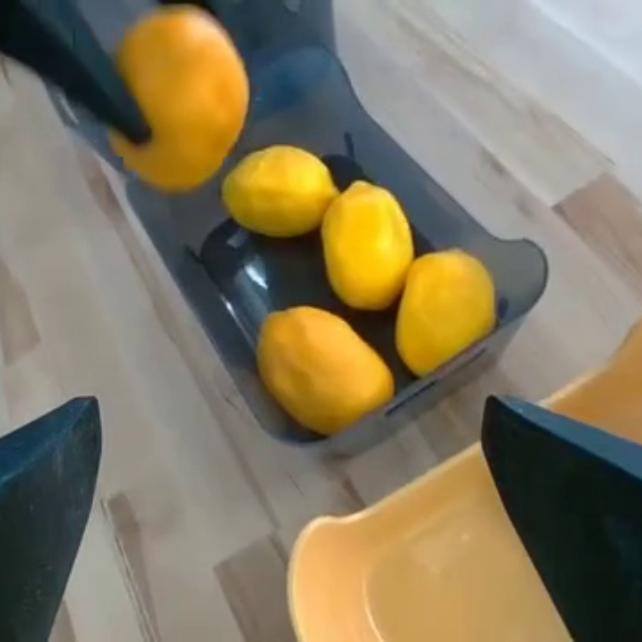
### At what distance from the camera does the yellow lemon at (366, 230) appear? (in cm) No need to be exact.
approximately 30 centimeters

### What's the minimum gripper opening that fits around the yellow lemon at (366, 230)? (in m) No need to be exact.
approximately 0.05 meters

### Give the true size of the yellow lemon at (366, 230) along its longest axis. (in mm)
approximately 71 millimeters

